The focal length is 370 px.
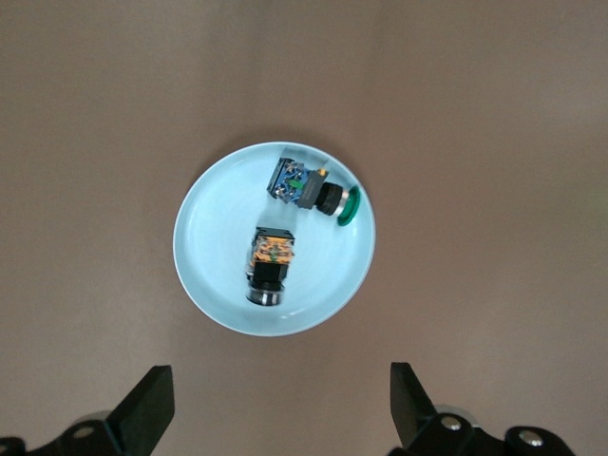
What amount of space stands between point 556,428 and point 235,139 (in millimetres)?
607

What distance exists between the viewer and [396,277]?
0.40 meters

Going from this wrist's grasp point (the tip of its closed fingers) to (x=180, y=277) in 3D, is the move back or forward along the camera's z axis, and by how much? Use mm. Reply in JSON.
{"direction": "forward", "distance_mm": 157}

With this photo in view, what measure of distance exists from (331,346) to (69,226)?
27.6 cm

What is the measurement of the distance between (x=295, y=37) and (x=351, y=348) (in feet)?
1.03

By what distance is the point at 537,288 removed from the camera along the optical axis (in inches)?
17.78

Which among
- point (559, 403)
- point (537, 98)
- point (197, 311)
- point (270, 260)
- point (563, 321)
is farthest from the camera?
point (559, 403)

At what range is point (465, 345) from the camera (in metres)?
0.45

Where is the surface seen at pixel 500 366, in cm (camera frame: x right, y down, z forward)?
(25.0, 17.4, 47.4)

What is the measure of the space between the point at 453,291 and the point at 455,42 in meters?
0.26

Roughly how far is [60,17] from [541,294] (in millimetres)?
561

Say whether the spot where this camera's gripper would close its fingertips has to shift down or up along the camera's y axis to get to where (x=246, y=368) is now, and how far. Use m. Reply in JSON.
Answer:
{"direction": "down", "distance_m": 0.080}

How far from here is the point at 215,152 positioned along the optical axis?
31.7cm

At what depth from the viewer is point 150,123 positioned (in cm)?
29.8

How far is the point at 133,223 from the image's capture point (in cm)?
31.7

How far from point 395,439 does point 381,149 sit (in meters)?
0.36

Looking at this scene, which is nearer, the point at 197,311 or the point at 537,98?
the point at 197,311

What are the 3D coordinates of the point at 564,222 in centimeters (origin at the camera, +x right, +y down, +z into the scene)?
(30.6, -1.1, 43.3)

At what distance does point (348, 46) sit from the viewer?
0.32 meters

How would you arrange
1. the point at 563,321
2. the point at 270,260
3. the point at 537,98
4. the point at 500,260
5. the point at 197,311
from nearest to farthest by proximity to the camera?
the point at 270,260, the point at 197,311, the point at 537,98, the point at 500,260, the point at 563,321

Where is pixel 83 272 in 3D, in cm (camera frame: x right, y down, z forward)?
(-19.4, 3.5, 31.7)

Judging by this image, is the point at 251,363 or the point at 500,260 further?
the point at 500,260

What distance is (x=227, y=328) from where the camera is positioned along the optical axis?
0.37 meters

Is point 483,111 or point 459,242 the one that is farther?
point 459,242

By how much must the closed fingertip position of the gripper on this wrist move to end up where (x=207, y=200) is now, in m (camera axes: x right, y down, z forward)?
(-0.076, -0.090, 0.157)

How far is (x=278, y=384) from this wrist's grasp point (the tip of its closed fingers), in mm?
257

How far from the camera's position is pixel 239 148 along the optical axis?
0.32 meters
